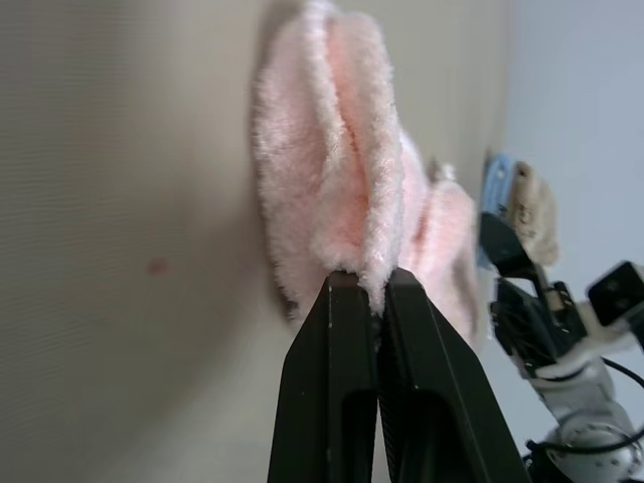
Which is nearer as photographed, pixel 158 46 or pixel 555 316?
pixel 158 46

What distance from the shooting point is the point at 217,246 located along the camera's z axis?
0.352ft

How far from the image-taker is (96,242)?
8.0 centimetres

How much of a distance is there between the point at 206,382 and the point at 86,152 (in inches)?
2.56

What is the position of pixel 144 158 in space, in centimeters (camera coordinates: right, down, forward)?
(-4.0, -1.9, 8.8)

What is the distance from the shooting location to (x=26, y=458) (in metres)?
0.07

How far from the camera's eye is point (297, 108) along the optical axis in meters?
0.11

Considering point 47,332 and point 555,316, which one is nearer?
point 47,332

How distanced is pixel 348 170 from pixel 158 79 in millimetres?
49

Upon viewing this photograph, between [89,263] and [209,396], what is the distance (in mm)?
50

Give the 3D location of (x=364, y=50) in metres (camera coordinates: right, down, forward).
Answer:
(0.011, -0.052, 0.105)

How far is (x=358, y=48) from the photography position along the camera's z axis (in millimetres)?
106

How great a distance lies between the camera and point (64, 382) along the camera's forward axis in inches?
3.04

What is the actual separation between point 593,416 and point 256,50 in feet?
1.25

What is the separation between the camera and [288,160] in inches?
4.35

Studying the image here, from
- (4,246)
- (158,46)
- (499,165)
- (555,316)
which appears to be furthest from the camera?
(499,165)

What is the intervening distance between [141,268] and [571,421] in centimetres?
37.8

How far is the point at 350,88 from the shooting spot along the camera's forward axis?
10.5 cm

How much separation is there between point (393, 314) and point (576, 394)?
330 millimetres

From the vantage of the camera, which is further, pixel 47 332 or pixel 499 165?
pixel 499 165

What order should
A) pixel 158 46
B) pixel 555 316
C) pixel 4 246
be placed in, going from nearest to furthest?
pixel 4 246, pixel 158 46, pixel 555 316

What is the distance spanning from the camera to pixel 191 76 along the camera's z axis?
9.7 centimetres

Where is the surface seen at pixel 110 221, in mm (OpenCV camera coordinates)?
(-45, -5, 83)
